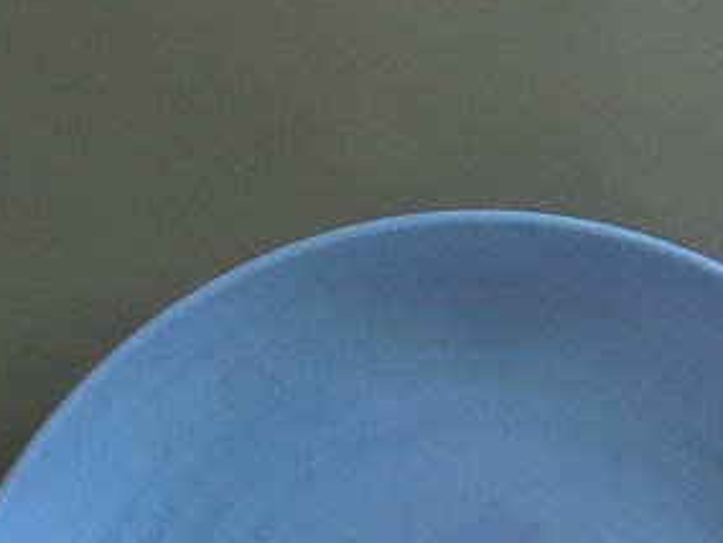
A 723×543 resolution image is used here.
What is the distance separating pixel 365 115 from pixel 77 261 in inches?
2.98

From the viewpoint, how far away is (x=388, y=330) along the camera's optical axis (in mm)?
259

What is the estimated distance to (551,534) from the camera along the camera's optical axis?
0.260m

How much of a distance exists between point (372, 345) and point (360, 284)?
0.017m

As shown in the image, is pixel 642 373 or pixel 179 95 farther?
pixel 179 95

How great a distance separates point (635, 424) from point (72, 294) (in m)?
0.132

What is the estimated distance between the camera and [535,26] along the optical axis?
27.0 cm

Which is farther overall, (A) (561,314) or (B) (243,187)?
(B) (243,187)

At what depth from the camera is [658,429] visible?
255 mm

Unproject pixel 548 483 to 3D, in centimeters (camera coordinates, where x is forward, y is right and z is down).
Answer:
(26.0, 4.1, 4.6)

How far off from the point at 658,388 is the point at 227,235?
0.103 metres

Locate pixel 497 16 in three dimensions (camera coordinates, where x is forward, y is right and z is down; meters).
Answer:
(0.271, 0.032, -0.060)

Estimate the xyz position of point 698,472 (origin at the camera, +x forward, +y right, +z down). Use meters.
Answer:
(0.254, 0.072, 0.043)

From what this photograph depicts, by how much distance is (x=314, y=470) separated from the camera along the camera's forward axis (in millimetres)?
267

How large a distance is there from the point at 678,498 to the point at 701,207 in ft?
0.209

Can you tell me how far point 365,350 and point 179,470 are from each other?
48 mm

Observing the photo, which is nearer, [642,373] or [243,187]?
[642,373]

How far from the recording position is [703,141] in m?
0.264

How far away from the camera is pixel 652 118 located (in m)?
0.265

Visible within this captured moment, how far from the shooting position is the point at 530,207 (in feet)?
0.880

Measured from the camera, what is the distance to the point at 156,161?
28.0 centimetres
